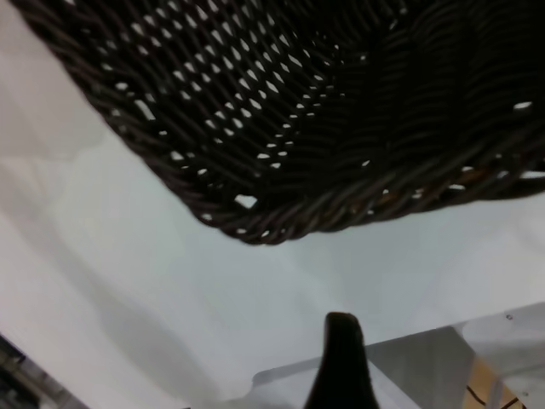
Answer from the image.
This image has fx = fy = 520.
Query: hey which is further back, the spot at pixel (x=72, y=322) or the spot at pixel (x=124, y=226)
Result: the spot at pixel (x=72, y=322)
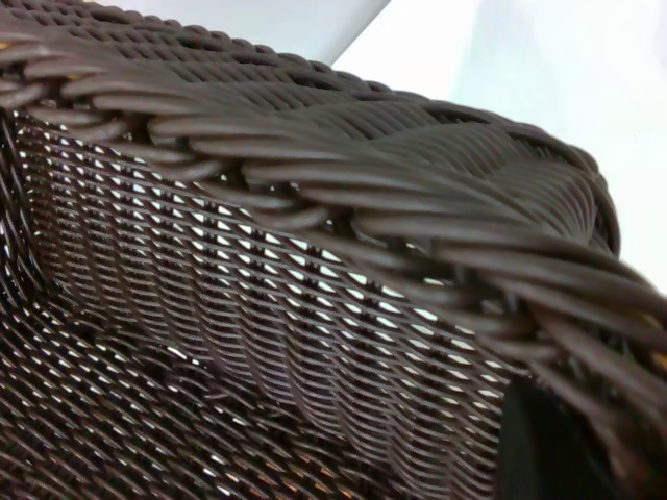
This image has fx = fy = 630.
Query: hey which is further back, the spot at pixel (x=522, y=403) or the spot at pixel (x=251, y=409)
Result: the spot at pixel (x=251, y=409)
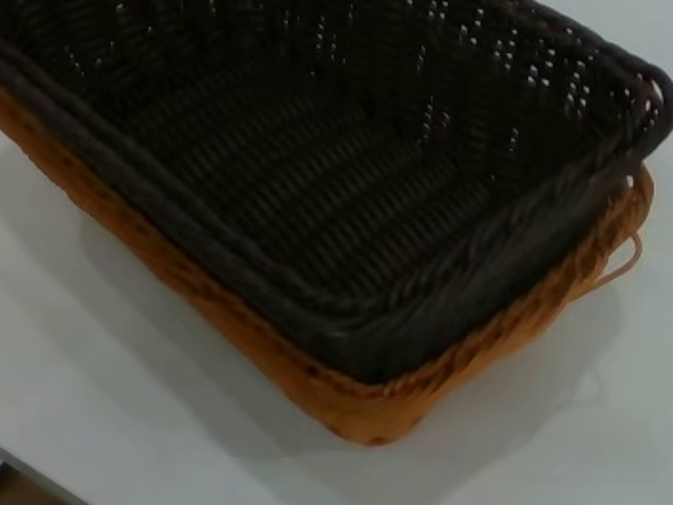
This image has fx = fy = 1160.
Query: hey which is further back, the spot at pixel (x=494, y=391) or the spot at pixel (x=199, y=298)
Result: the spot at pixel (x=494, y=391)
